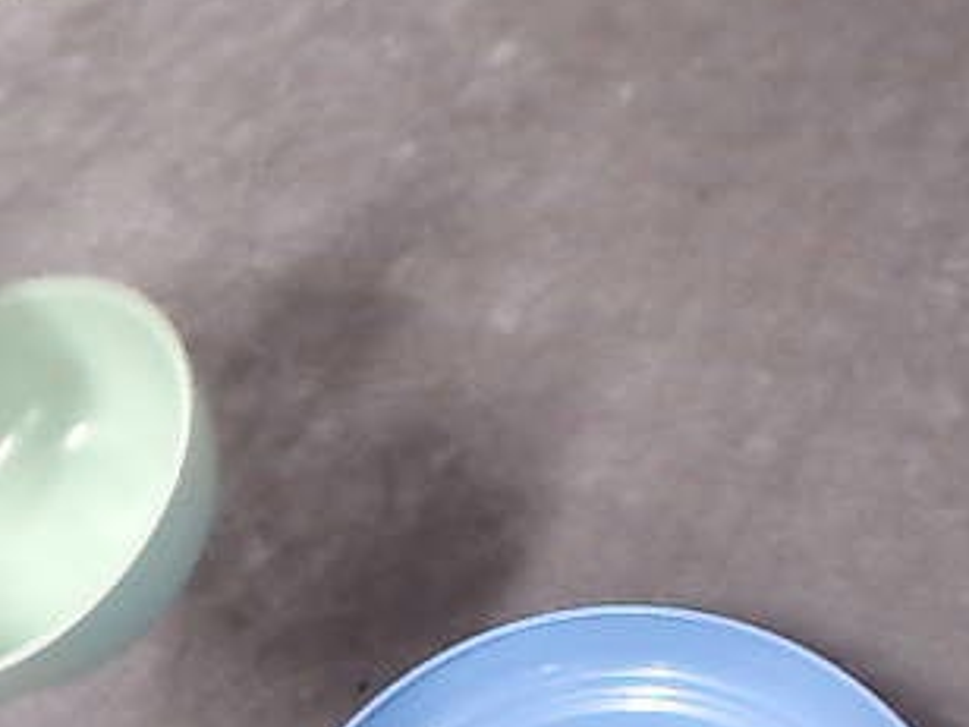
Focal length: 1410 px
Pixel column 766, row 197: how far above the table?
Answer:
Approx. 0 millimetres.
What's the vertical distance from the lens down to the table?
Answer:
Approx. 373 millimetres.
